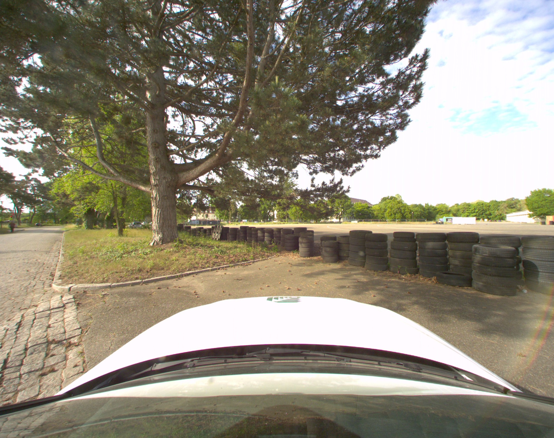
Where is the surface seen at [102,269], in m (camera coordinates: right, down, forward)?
(-4.92, 1.41, 5.72)

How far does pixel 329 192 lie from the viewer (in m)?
12.3

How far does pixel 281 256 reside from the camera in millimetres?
8908

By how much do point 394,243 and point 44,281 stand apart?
9.50 metres

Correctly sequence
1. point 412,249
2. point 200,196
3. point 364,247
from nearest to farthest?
point 412,249 < point 364,247 < point 200,196

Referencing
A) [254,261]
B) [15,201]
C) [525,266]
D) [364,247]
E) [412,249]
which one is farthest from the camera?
[15,201]

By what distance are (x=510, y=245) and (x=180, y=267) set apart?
8.14 m

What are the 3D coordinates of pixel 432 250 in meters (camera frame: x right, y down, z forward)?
(3.92, 0.85, 5.37)

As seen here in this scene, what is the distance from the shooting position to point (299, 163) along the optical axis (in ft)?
15.7

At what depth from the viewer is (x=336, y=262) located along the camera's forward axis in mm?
7478

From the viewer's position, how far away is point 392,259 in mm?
6046

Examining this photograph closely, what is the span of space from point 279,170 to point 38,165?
15196 millimetres

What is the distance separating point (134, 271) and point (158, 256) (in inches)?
50.1

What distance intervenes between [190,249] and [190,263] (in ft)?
6.09

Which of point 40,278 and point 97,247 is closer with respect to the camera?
point 40,278

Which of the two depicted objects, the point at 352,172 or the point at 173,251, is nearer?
the point at 173,251

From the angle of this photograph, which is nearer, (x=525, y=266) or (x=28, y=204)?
(x=525, y=266)

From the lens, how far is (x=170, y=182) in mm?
8867

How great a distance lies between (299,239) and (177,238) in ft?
17.1

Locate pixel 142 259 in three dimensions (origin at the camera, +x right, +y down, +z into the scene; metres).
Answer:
(-4.37, 1.30, 6.56)

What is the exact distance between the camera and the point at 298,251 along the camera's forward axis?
9919mm

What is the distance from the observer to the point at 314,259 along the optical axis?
781 centimetres

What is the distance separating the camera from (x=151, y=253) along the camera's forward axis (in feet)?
24.0
